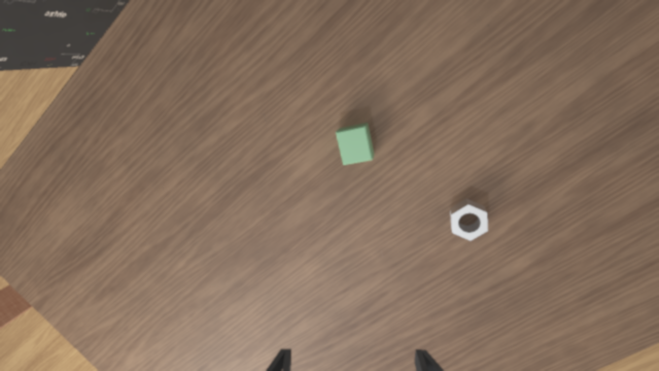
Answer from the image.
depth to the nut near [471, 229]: 15.5 in
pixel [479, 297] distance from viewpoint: 16.8 in
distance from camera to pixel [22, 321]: 63.0 in
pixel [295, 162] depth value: 16.5 in
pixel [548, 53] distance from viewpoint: 13.5 in
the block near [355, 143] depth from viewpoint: 14.9 in
